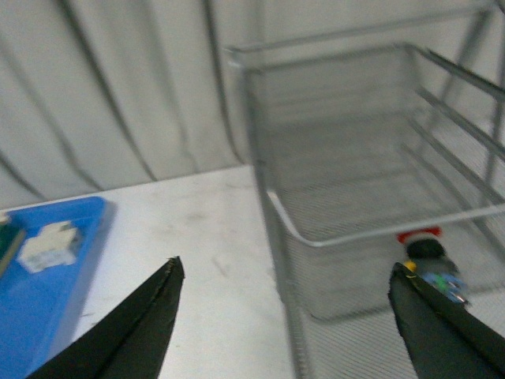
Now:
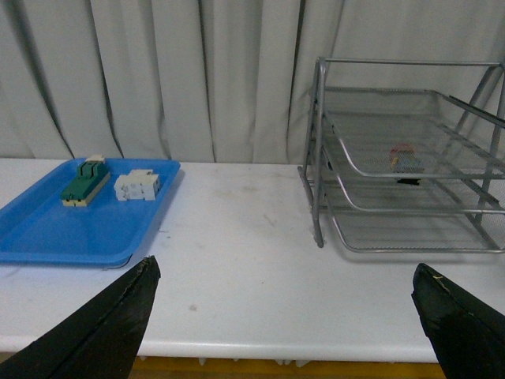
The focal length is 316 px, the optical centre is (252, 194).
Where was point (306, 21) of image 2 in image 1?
out of view
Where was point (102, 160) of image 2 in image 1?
[6, 219]
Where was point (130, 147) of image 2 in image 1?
[45, 186]
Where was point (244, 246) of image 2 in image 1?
[188, 320]
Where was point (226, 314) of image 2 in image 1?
out of view
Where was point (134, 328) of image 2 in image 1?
on the gripper
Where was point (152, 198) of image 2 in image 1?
[73, 261]
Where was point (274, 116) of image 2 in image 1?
[207, 118]
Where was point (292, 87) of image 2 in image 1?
[219, 77]
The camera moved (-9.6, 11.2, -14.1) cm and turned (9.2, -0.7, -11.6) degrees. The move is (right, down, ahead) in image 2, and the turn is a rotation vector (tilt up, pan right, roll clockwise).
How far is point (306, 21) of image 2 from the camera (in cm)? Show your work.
Match in image 1: out of view, so can't triangulate
Depth by eye ≈ 56.2 cm
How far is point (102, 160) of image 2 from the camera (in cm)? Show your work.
Match in image 1: (6, 219)
Lens distortion: small
Without the rotation = (6, 219) rotated by (-9.2, 0.7, 11.6) degrees = (4, 220)
Disparity in x = 4 − 102 = -98 px
Pixels from centre = 4 − 252 = -248 px
Depth = (focal length × move right − pixels from centre × move ahead) ÷ disparity = (316 × (-9.6) − (-248) × (-14.1)) ÷ (-98) = (-3033.6 − 3496.8) ÷ (-98) = -6530.4 ÷ (-98) = 66.6 cm
